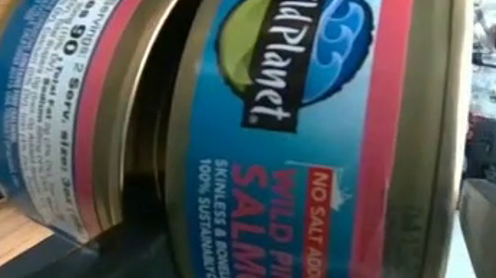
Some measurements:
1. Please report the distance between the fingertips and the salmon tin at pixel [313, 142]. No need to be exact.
4 cm
